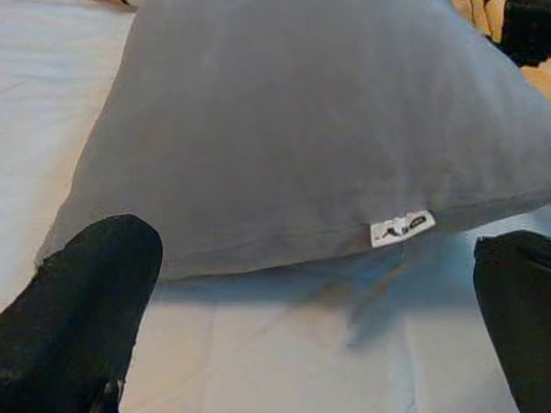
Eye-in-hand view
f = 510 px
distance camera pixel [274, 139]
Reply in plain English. The estimated depth of pixel [274, 139] from the camera is 9.3 in.
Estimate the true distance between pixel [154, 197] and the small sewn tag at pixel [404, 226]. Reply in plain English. A straight line from pixel [154, 197] to the small sewn tag at pixel [404, 226] would be 4.7 in long.
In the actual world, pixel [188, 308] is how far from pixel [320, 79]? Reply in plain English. Measured point to point, pixel [188, 308] and pixel [320, 79] are 6.0 in apart.
